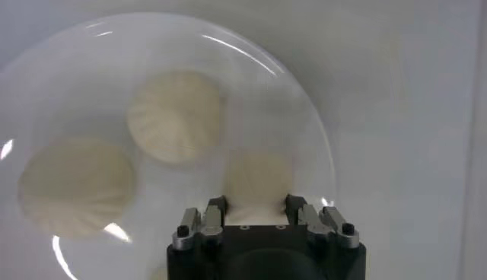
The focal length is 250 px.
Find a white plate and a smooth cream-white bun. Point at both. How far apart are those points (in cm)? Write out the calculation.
White plate: pixel (70, 84), depth ≈ 20.5 cm
Smooth cream-white bun: pixel (77, 181), depth ≈ 20.7 cm
Offset in the image plane ≈ 8.1 cm
Depth offset = 20.7 - 20.5 = 0.2 cm
Total distance = √(offset in the image plane² + depth offset²) = √(8.1² + 0.2²) = 8.1 cm
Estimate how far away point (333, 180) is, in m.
0.255
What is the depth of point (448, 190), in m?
0.305
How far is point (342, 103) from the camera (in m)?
0.273
